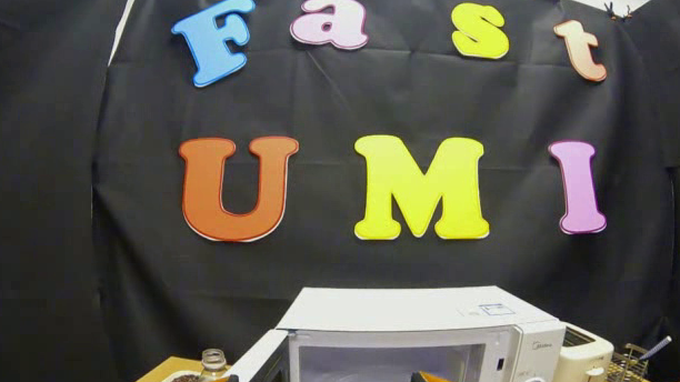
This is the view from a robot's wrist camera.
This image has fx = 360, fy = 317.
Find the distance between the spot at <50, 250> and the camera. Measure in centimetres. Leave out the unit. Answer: 62.8
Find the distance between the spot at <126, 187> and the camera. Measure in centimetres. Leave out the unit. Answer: 80.2
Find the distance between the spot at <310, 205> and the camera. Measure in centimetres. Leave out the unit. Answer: 85.6
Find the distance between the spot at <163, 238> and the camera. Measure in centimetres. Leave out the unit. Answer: 80.2
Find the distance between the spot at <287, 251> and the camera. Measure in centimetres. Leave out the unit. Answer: 82.6
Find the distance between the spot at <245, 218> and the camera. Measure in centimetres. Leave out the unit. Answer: 83.5
